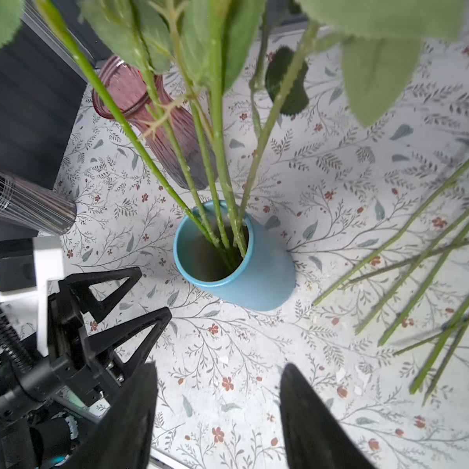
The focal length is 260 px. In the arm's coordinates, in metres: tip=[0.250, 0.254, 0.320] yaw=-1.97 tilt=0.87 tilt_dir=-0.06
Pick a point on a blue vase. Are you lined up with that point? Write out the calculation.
Blue vase: at (259, 285)
Going straight down, the gripper lands at: (303, 343)
Gap right in the image ≈ -0.023 m
Gap up in the image ≈ 0.054 m
Image right, in the arm's axes = (cos(yaw), sin(yaw)) = (cos(-1.97), sin(-1.97)) = (-0.389, -0.921)
Image up, in the arm's axes = (-sin(yaw), cos(yaw)) = (0.921, -0.389)
Move = gap right × image right + gap up × image up = -0.023 × (-0.389, -0.921) + 0.054 × (0.921, -0.389) = (0.059, 0.000) m
Goal = tip + move = (0.250, 0.254) + (0.059, 0.000) = (0.309, 0.254) m
Length of the move = √(0.059² + 0.000²) = 0.059 m
Lined up (within 0.02 m)? 0.059 ≥ 0.02, so no
